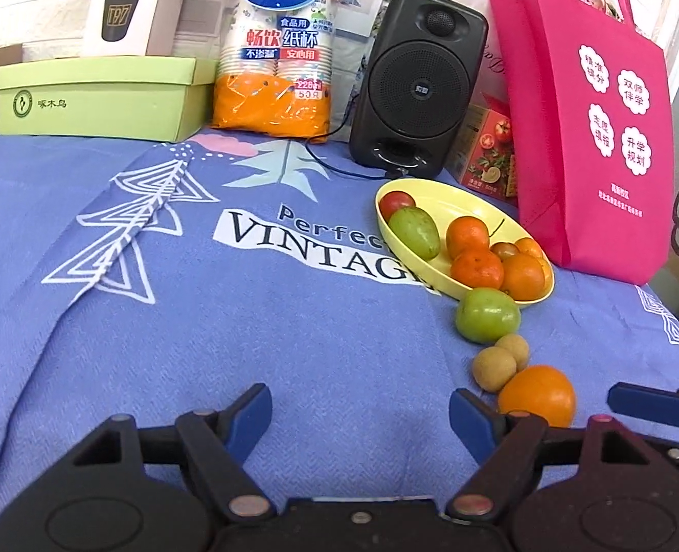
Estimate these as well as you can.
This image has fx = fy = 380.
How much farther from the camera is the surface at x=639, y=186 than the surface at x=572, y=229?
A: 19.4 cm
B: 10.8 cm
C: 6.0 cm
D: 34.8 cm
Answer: C
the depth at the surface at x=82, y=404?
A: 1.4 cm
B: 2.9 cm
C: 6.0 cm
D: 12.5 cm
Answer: D
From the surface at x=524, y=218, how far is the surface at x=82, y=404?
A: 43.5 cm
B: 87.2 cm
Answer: A
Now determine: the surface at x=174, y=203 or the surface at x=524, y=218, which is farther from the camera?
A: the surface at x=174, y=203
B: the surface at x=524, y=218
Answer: B
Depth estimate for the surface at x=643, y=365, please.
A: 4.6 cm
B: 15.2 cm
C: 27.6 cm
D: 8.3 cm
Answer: C
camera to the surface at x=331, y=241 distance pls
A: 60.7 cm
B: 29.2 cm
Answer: B
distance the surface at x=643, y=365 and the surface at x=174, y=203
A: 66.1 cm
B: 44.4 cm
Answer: B
